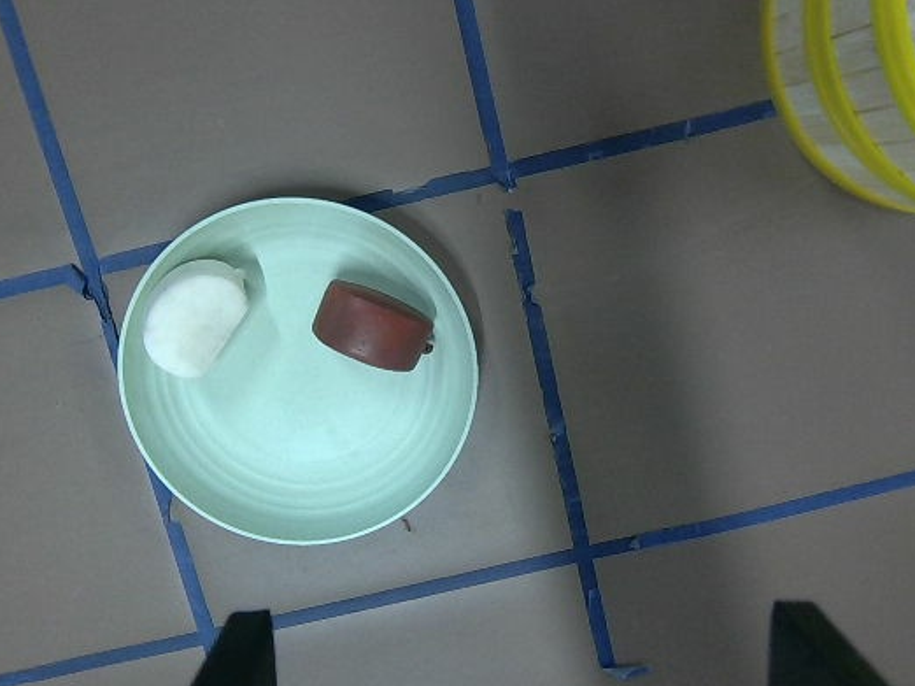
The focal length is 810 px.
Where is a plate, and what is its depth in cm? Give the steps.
Position in the image: (302, 444)
Edge pixels: (118, 371), (477, 371)
Size in pixels = 477 - 118 = 359 px
True size: about 20.5 cm
Depth = focal length * true size / size in pixels = 810 * 20.5 / 359 = 46.3 cm
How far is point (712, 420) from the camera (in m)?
0.496
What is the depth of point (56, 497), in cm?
49.5
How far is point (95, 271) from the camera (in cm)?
46.9
